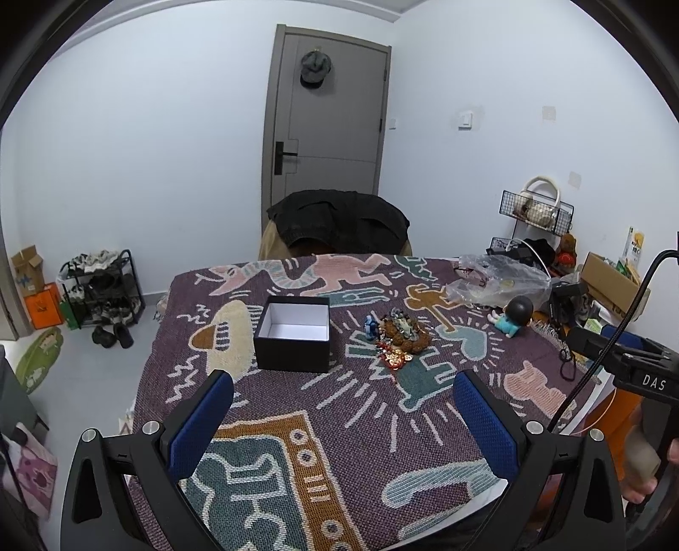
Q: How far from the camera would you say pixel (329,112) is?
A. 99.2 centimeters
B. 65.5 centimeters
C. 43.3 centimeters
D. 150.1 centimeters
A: D.
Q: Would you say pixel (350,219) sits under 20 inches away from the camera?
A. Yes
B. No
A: B.
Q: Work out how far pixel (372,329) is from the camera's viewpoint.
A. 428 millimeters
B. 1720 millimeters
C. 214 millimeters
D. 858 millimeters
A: A.
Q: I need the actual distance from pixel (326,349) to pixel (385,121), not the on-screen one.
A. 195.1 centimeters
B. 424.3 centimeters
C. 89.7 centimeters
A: A.
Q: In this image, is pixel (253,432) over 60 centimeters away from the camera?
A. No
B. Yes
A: A.
